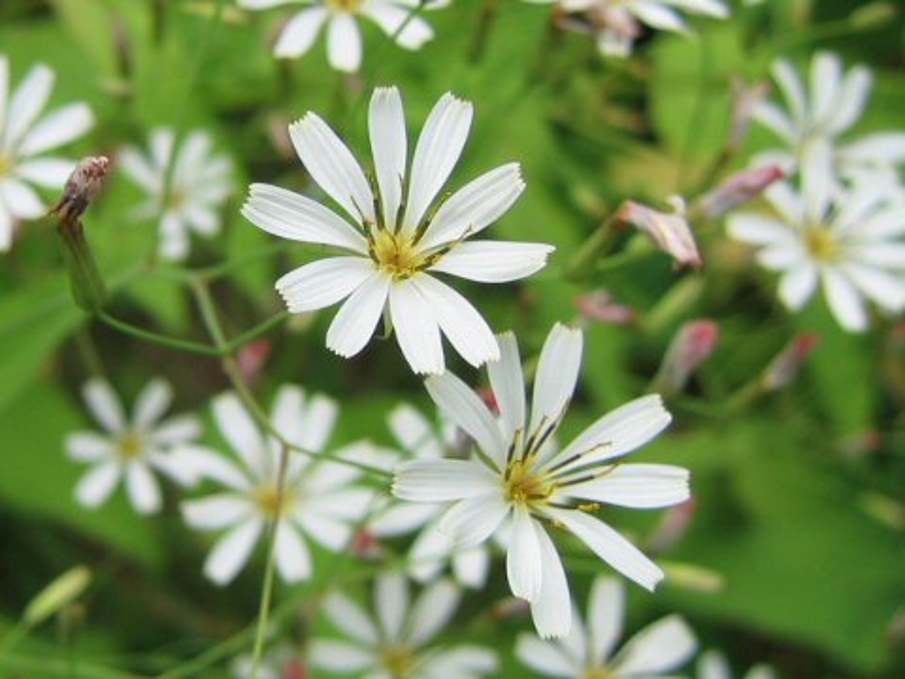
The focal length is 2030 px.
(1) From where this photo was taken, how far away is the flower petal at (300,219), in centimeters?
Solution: About 14.3 cm.
